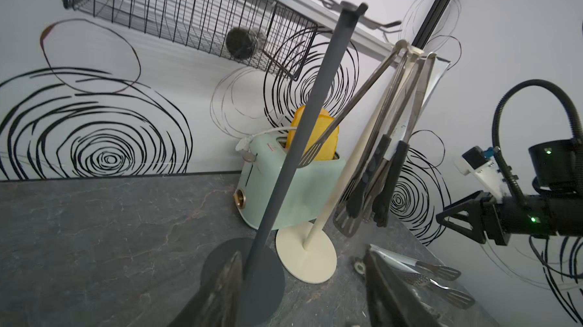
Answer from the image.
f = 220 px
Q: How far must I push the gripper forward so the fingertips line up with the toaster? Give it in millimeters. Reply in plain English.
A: Looks like 301 millimeters.
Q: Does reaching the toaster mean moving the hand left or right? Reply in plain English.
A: From what I can see, right.
